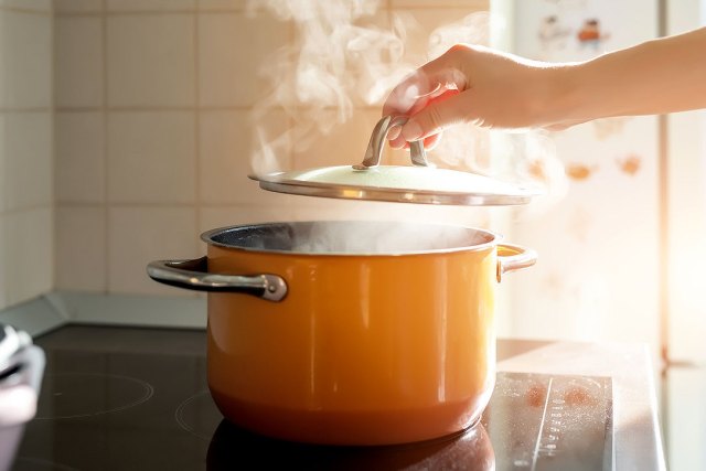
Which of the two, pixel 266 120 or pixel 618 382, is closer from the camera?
pixel 618 382

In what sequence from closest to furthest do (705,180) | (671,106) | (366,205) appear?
(671,106), (366,205), (705,180)

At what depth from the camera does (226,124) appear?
134 cm

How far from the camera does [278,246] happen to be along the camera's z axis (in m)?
0.98

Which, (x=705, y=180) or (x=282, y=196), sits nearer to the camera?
(x=282, y=196)

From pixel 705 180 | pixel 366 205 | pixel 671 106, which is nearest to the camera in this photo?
pixel 671 106

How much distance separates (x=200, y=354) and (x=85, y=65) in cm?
49

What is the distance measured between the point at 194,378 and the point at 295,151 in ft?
1.32

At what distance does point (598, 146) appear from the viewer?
1636 mm

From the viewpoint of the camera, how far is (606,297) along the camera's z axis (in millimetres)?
1671

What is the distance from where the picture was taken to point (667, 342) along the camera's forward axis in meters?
1.65

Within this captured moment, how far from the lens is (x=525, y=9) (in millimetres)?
1628

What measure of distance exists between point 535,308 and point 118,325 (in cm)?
75

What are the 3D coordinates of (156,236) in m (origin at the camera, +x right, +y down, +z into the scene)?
(-0.29, 0.00, 1.37)

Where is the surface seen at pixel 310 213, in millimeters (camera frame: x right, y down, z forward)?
(-60, -31, 1327)

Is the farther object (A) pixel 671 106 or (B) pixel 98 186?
(B) pixel 98 186

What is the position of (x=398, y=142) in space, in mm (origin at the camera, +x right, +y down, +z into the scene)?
(47, -95, 953)

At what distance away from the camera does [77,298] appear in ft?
4.55

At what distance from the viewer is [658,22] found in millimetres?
1595

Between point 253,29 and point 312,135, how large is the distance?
0.56 feet

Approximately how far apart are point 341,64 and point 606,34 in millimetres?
575

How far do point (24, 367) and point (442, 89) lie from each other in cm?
60

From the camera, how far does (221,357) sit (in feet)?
2.64
